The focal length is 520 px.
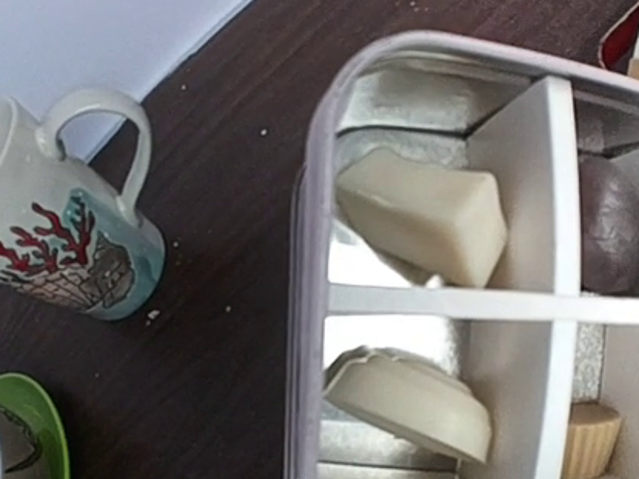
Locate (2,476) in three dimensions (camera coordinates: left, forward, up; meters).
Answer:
(0.166, 0.215, -0.120)

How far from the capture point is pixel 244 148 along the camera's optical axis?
0.341 metres

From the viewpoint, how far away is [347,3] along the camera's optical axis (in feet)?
1.222

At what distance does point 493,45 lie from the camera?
0.082 m

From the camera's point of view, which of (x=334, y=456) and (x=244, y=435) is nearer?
(x=334, y=456)

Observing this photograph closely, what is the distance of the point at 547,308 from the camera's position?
8.3 centimetres

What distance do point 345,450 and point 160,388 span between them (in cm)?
19.1

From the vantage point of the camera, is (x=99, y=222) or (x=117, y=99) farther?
(x=99, y=222)

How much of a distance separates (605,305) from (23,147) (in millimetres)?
237

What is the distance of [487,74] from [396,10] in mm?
293

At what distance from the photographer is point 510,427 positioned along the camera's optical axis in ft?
0.310

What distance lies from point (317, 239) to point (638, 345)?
0.319ft

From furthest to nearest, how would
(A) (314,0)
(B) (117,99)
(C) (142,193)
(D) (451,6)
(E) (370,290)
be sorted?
1. (A) (314,0)
2. (C) (142,193)
3. (D) (451,6)
4. (B) (117,99)
5. (E) (370,290)

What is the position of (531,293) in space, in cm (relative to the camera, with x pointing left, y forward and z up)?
(-3.7, 8.4, -0.9)

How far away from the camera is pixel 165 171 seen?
362 millimetres

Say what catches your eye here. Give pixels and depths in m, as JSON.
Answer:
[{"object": "patterned mug", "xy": [34, 216], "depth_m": 0.224}]

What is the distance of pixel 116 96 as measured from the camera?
0.761 ft

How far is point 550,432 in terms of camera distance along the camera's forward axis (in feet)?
0.271
